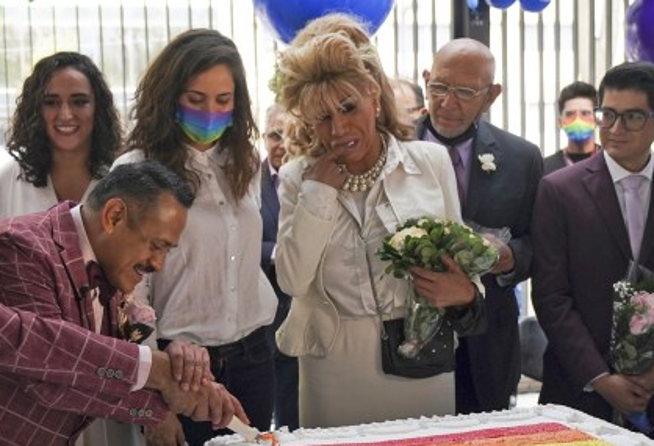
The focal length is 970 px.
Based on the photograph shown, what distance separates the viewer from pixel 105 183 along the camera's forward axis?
1798mm

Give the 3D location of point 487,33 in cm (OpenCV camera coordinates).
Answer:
(83, -99, 504)

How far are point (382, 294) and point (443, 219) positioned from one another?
0.77ft

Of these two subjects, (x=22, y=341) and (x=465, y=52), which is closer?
(x=22, y=341)

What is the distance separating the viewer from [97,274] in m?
1.80

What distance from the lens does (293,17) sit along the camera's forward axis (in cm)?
296

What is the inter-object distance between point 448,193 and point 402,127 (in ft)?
0.66

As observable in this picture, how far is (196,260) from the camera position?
227 centimetres

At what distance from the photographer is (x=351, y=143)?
228cm

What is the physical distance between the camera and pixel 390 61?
571 cm

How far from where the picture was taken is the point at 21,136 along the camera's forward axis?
256 centimetres

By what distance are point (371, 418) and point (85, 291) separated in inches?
32.6

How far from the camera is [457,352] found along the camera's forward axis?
277cm

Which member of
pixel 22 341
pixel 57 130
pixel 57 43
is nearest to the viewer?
pixel 22 341

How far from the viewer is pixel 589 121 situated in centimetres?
442

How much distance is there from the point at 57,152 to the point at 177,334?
0.68 m

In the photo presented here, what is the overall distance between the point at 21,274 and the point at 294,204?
2.63 feet

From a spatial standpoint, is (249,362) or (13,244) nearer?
(13,244)

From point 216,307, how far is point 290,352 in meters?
0.20

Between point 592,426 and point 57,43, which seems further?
point 57,43

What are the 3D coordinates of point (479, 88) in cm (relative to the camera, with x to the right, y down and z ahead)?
(45, -39, 285)

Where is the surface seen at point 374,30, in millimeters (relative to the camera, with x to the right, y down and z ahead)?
(148, -602, 3017)

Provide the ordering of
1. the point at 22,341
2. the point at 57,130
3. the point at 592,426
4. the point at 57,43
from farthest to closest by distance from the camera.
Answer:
1. the point at 57,43
2. the point at 57,130
3. the point at 592,426
4. the point at 22,341
